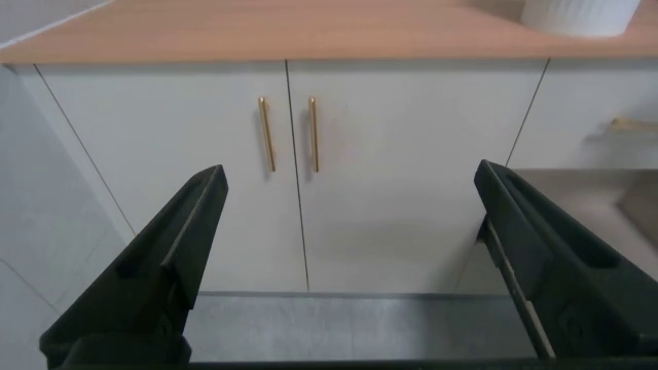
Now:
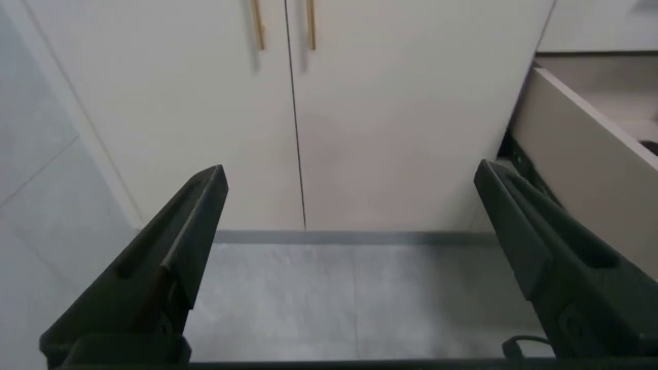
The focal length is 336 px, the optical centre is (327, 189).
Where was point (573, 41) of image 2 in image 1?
[538, 162]
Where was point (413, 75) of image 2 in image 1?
[402, 185]
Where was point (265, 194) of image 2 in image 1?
[273, 266]
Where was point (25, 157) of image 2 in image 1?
[73, 259]
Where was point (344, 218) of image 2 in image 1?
[343, 283]
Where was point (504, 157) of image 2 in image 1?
[483, 241]
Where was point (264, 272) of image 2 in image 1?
[271, 326]
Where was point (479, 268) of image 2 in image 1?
[464, 323]
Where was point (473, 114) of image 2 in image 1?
[455, 211]
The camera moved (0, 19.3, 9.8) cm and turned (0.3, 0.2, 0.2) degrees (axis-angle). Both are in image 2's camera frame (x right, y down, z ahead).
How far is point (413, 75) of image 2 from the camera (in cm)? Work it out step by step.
Same point in image 1: (402, 185)
Lens distortion: small
Corrected for the turn = (402, 185) rotated by (-0.3, -0.2, -0.2) degrees = (401, 187)
Disparity in y = 187 - 75 = 112 px
Pixels from centre = 187 - 189 = -2 px
Depth = (focal length × move down - pixels from centre × move ahead) / disparity = (336 × 19.3 - (-2) × 9.8) / 112 = (6484.8 - (-19.6)) / 112 = 6504.4 / 112 = 58.1 cm
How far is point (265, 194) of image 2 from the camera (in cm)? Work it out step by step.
Same point in image 1: (273, 266)
Lens distortion: small
Corrected for the turn = (273, 266) rotated by (-0.3, -0.2, -0.2) degrees = (272, 268)
Disparity in y = 268 - 194 = 74 px
Pixels from centre = 268 - 189 = 79 px
Depth = (focal length × move down - pixels from centre × move ahead) / disparity = (336 × 19.3 - 79 × 9.8) / 74 = (6484.8 - 774.2) / 74 = 5710.6 / 74 = 77.2 cm
